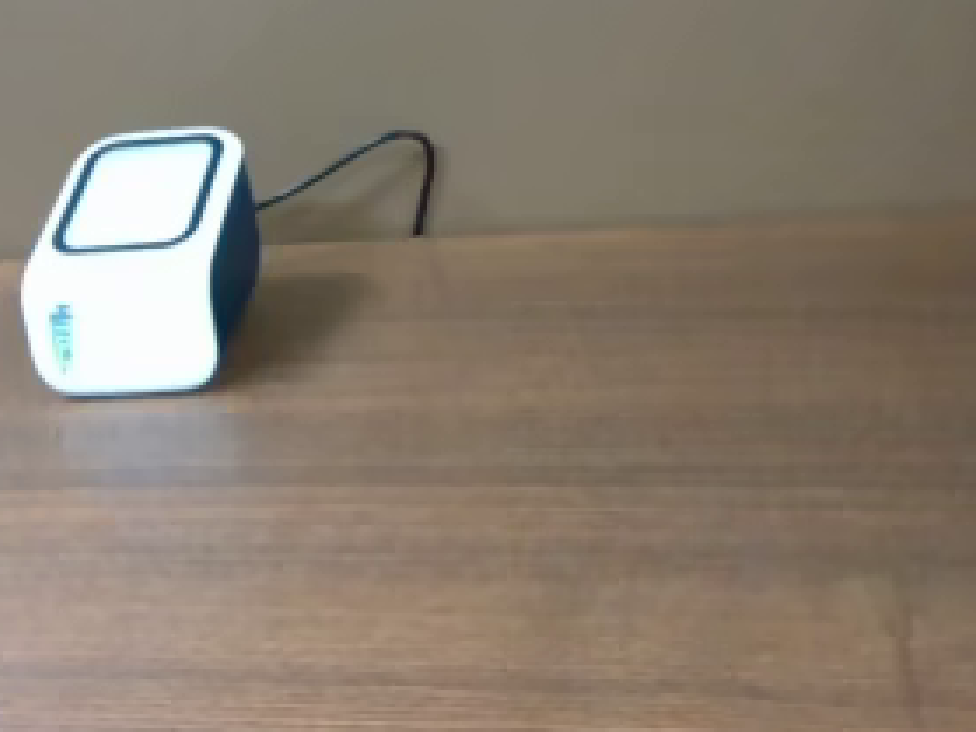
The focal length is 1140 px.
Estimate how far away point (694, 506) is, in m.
0.401
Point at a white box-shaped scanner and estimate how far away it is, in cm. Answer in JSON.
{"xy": [145, 253], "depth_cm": 50.3}
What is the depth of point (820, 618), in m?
0.346
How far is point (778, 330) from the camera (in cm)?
50.3
